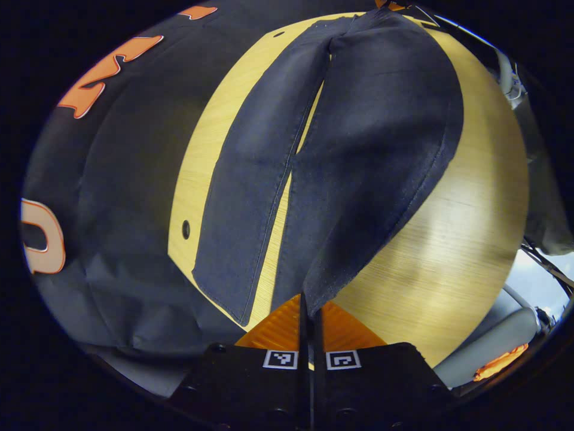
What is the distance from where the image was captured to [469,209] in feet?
0.439

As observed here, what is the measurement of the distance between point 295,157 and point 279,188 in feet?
0.193

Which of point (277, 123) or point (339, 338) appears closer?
point (339, 338)

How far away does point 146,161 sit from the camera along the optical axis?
1.620 ft

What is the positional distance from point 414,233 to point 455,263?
0.211 ft

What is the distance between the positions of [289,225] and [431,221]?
0.604ft

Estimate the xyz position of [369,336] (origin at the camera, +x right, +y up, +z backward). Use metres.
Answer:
(0.041, -0.072, -0.074)

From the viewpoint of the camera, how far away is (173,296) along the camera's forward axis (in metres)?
0.559

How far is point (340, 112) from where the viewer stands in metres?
0.232

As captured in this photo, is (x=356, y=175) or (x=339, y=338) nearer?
(x=339, y=338)

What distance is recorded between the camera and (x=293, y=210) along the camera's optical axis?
0.266 meters

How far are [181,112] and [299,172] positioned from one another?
1.963 feet

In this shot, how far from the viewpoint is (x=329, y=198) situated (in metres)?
0.230

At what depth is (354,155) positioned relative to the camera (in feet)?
0.709

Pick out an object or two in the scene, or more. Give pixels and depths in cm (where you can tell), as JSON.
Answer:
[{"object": "wooden table", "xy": [463, 239], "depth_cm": 13.7}, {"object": "black cloth wall", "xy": [121, 179]}]

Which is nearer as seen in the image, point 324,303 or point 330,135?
point 324,303

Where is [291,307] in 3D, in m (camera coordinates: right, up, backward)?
(0.002, -0.073, -0.119)

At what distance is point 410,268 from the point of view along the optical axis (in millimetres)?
170
